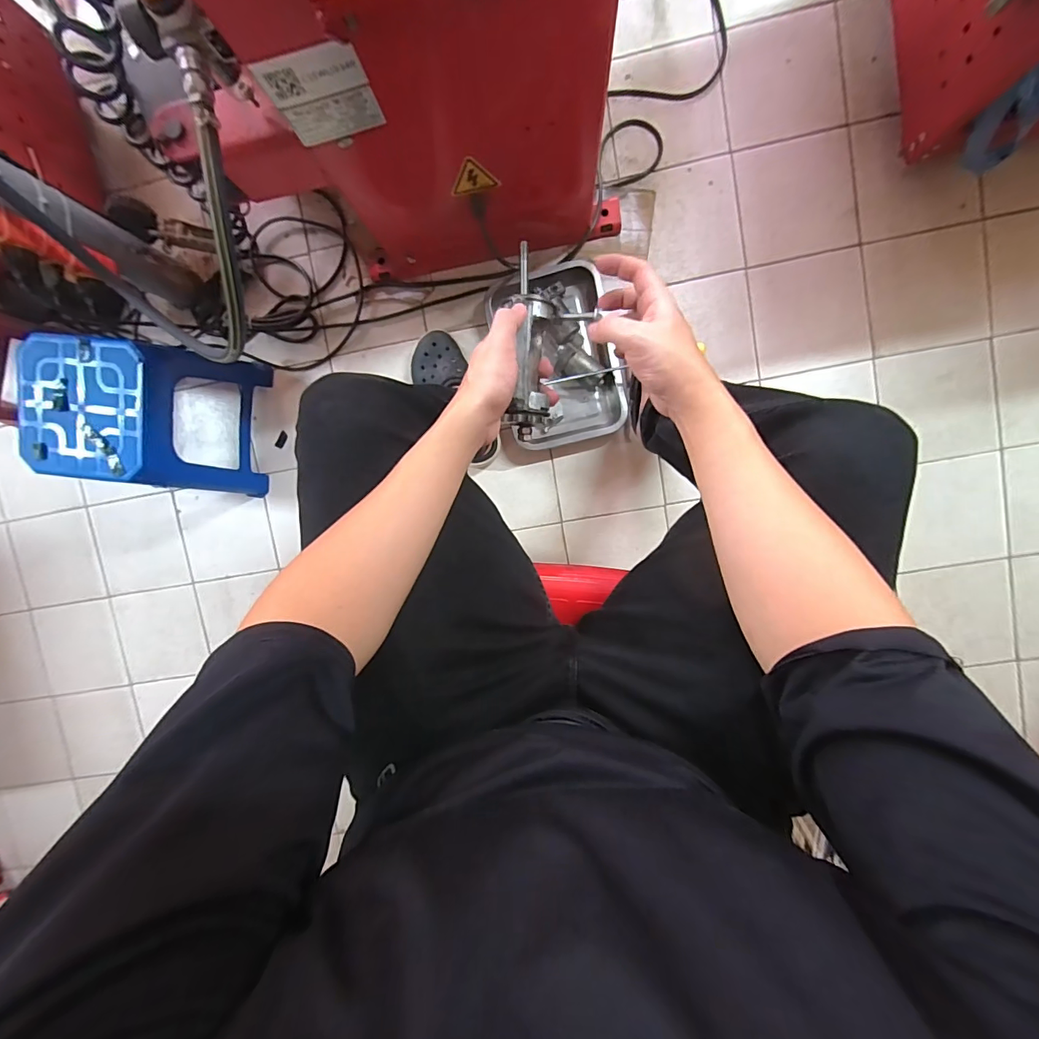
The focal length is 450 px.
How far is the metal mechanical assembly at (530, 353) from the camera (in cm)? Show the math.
Edge pixels: (523, 241), (529, 435)
Actual size ≈ 17.6 cm
Apparent size = √((529 - 523)² + (435 - 241)²) = 194 px
Depth = focal length × actual size / apparent size = 450 × 17.6 / 194 = 40.8 cm
